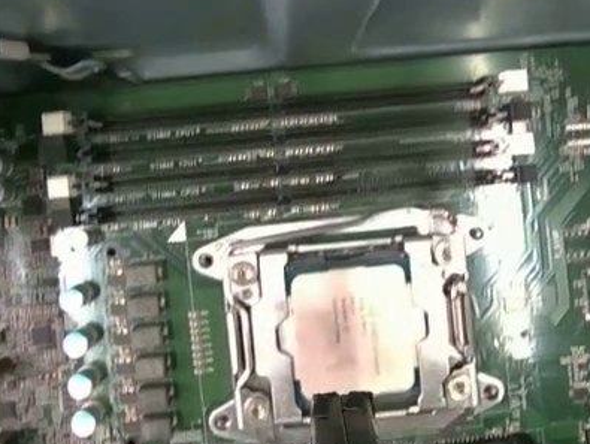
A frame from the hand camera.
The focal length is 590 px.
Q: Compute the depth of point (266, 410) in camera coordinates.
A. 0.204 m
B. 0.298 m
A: A.
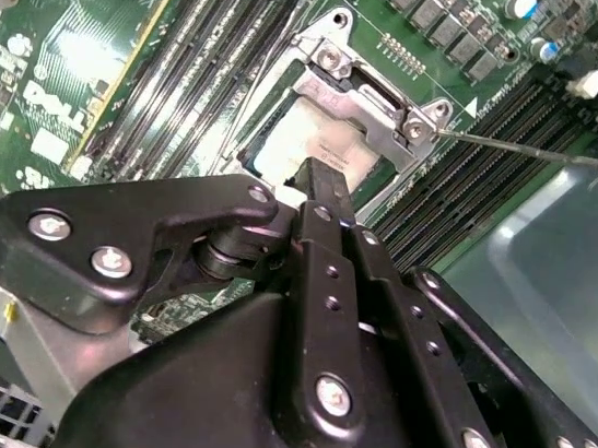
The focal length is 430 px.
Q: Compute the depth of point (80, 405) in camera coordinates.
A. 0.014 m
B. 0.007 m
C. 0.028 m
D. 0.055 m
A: D.
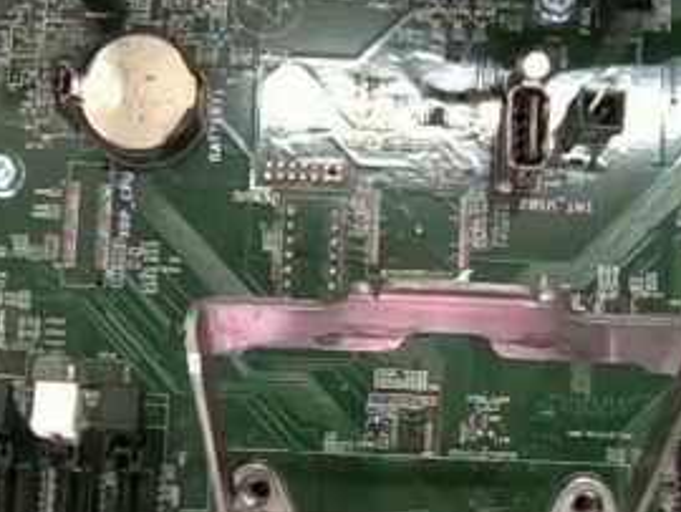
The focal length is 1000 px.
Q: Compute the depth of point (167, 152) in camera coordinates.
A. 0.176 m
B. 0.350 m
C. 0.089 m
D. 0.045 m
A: A.
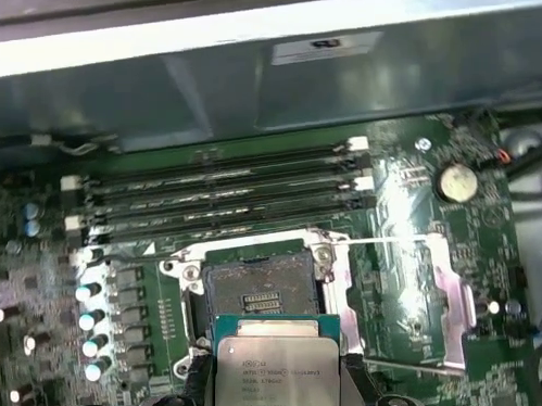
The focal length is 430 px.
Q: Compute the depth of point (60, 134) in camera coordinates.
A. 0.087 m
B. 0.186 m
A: B.
